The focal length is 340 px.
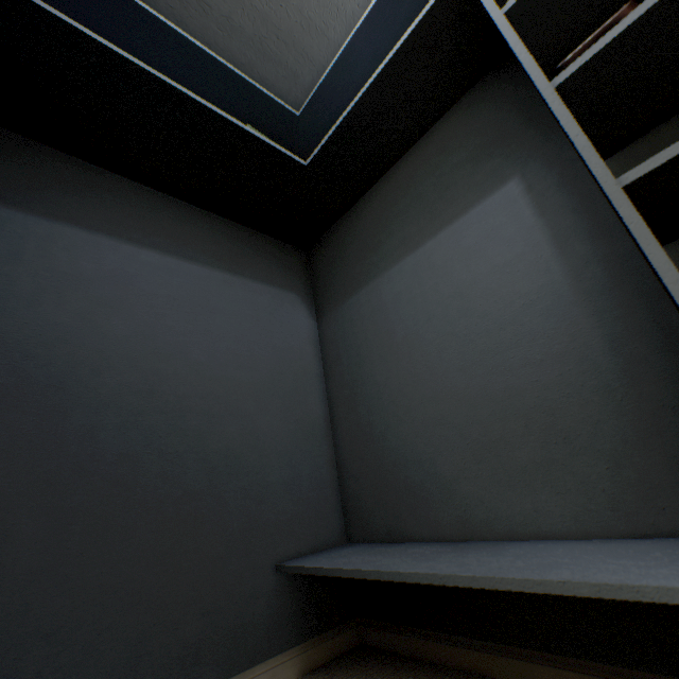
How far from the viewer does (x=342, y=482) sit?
1.45m

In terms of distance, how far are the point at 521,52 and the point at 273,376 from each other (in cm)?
128

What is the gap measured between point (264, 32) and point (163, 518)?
2068 millimetres

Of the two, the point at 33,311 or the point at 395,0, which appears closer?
the point at 33,311

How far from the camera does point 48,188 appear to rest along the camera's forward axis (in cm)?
118

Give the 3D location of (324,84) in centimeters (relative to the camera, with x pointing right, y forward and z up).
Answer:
(-7, 151, 113)

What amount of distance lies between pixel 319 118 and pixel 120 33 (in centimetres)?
81

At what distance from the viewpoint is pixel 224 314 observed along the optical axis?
144cm

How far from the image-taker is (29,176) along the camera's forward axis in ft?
3.81

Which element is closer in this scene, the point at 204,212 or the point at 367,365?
the point at 367,365

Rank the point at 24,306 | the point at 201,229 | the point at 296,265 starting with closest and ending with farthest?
the point at 24,306 < the point at 201,229 < the point at 296,265

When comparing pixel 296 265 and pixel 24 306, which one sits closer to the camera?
pixel 24 306

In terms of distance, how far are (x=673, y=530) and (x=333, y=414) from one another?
44.2 inches

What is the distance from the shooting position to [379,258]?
1509mm

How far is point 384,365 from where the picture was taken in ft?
4.52

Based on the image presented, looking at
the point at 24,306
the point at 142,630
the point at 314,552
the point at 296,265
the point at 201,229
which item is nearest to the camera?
the point at 142,630

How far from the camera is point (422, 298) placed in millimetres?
1289

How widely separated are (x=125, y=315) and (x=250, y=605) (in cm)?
103

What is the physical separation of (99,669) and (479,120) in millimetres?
1961

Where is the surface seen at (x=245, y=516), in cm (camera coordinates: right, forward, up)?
(-32, 116, -61)

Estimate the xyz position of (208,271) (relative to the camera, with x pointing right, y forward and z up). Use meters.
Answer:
(-0.57, 1.48, 0.30)

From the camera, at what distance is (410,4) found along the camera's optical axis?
1.30m

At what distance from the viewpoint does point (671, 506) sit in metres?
0.71
